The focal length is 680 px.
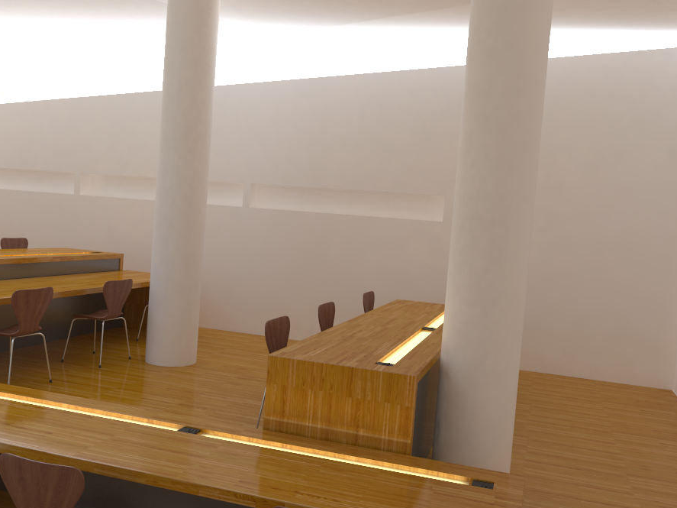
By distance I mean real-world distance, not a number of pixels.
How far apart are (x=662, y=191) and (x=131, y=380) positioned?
490cm

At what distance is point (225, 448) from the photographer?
3.10 m

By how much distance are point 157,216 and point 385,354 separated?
275 cm

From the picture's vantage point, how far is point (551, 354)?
6516 mm

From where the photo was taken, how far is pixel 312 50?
23.8 ft

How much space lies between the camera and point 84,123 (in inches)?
314

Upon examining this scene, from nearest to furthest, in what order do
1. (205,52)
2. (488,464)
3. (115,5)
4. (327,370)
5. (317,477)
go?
(317,477) → (327,370) → (488,464) → (205,52) → (115,5)

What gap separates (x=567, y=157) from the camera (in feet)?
21.1

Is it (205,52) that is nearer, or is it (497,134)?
(497,134)

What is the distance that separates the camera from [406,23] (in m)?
6.42

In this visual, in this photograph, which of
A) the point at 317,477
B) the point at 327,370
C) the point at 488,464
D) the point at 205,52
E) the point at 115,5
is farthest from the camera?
the point at 115,5

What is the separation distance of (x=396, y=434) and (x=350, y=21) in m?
4.50

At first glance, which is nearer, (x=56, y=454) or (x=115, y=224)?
(x=56, y=454)

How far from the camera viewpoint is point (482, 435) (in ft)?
11.6

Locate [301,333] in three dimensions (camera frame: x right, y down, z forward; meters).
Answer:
(-0.40, 0.85, 7.25)

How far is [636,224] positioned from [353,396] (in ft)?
13.6

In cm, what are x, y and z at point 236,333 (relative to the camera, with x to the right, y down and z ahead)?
(-111, 87, 739)

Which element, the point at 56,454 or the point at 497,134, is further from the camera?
the point at 497,134

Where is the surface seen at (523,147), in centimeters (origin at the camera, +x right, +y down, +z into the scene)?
(95, -55, 349)

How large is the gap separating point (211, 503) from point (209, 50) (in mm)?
3642

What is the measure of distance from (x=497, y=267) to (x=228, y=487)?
1.73 metres

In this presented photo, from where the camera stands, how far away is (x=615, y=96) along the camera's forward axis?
630cm

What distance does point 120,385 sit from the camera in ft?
16.1
